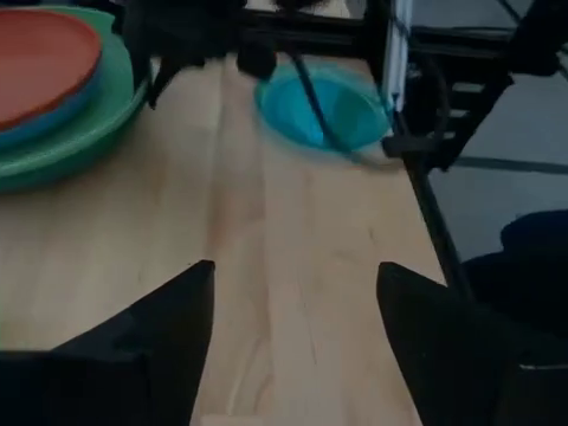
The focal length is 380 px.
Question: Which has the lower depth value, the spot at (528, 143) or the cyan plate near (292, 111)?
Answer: the cyan plate near (292, 111)

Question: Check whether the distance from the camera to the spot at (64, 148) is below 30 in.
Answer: yes

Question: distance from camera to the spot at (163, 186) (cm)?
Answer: 34.7 cm

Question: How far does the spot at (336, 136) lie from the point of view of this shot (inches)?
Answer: 16.8 in

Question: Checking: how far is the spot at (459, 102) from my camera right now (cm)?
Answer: 60.7 cm

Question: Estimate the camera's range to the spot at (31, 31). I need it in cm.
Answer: 37.3 cm

